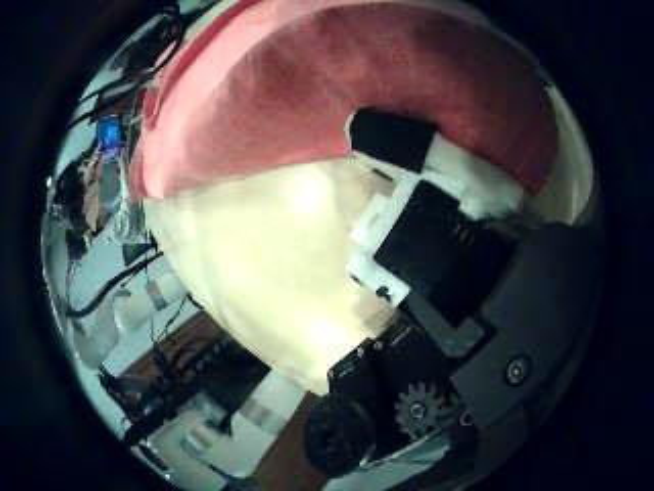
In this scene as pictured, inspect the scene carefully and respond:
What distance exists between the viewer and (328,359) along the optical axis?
5.34 inches

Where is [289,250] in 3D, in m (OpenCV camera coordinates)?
(-0.021, 0.006, 0.100)

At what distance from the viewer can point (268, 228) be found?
10.0 centimetres

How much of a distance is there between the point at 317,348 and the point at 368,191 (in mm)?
149

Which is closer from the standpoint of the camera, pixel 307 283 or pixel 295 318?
pixel 307 283

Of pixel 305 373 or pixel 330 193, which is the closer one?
pixel 330 193

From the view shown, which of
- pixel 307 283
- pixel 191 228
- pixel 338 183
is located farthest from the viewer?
pixel 191 228

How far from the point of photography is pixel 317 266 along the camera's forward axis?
0.310 ft

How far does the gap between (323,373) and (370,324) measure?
5.19 inches

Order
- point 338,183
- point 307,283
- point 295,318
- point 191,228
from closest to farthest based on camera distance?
point 338,183 < point 307,283 < point 295,318 < point 191,228

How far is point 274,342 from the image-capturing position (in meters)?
0.174

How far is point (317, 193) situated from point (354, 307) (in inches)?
2.91

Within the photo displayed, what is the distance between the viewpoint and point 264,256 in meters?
0.113

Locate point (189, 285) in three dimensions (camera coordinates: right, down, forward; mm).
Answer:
(-332, 110, 300)

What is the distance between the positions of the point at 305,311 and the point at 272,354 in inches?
6.40

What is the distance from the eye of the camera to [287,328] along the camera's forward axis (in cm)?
14.2

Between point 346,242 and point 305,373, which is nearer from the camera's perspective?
point 346,242

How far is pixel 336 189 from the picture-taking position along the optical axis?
0.236 ft

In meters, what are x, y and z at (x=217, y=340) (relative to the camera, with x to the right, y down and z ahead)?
(-0.315, 0.300, 0.356)

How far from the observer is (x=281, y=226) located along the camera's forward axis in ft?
0.312

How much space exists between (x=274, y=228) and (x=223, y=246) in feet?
0.259

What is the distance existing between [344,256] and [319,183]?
41mm

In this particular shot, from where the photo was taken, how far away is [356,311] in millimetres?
95
